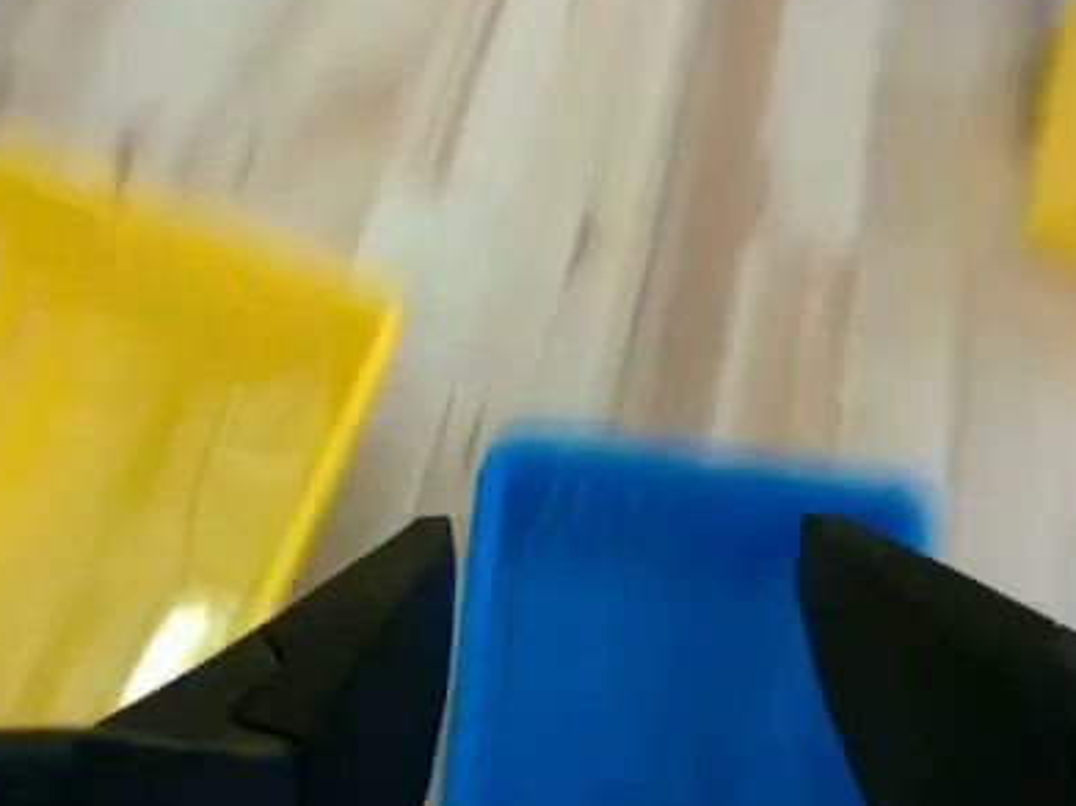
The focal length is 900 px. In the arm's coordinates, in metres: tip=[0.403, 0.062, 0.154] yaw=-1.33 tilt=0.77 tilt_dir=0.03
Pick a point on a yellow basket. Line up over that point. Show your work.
Yellow basket: at (17, 512)
Going straight down, the gripper lands at: (470, 680)
Offset right in the picture ≈ -0.127 m
Offset up in the picture ≈ 0.041 m
Picture right, in the arm's axes = (cos(yaw), sin(yaw)) = (cos(-1.33), sin(-1.33)) = (0.238, -0.971)
Picture up, in the arm's axes = (-sin(yaw), cos(yaw)) = (0.971, 0.238)
Move = offset right * picture right + offset up * picture up = -0.127 * (0.238, -0.971) + 0.041 * (0.971, 0.238) = (0.010, 0.133) m
Goal = tip + move = (0.403, 0.062) + (0.010, 0.133) = (0.413, 0.195) m
Distance to move = sqrt(0.010^2 + 0.133^2) = 0.133 m
Lined up already (within 0.02 m)? 0.133 >= 0.02, so no
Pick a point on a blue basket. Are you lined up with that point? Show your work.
Blue basket: at (649, 768)
Going straight down, the gripper lands at: (470, 680)
Offset right in the picture ≈ 0.052 m
Offset up in the picture ≈ -0.023 m
Picture right, in the arm's axes = (cos(yaw), sin(yaw)) = (cos(-1.33), sin(-1.33)) = (0.238, -0.971)
Picture up, in the arm's axes = (-sin(yaw), cos(yaw)) = (0.971, 0.238)
Move = offset right * picture right + offset up * picture up = 0.052 * (0.238, -0.971) + (-0.023) * (0.971, 0.238) = (-0.010, -0.056) m
Goal = tip + move = (0.403, 0.062) + (-0.010, -0.056) = (0.393, 0.006) m
Distance to move = sqrt((-0.010)^2 + (-0.056)^2) = 0.057 m
Lined up (within 0.02 m)? 0.057 >= 0.02, so no
